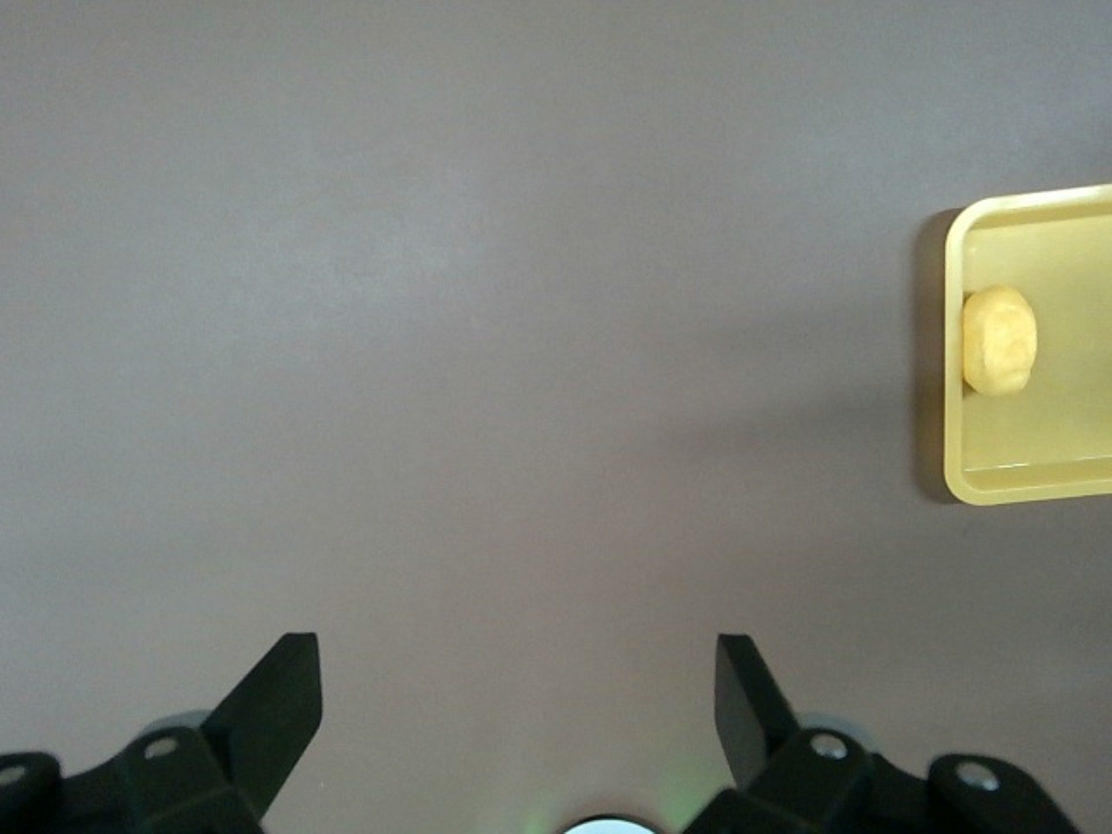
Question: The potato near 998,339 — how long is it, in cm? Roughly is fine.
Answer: Maybe 9 cm.

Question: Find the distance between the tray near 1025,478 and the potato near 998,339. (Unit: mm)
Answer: Estimated: 145 mm.

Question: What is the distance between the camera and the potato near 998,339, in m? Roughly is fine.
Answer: Maybe 0.55 m.

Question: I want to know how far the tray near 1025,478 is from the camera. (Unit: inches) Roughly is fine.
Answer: Close to 24 in.

